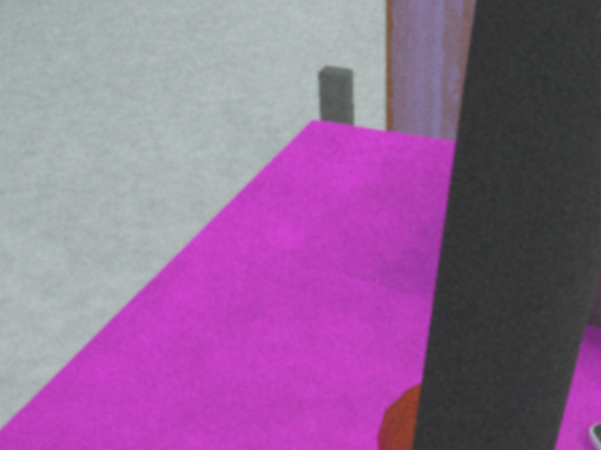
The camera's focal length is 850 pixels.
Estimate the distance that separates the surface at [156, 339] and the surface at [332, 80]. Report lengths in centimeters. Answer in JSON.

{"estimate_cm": 188.7}

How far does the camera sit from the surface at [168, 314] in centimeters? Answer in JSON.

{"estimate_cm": 81.2}

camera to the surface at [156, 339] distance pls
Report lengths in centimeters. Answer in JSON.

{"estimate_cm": 78.2}

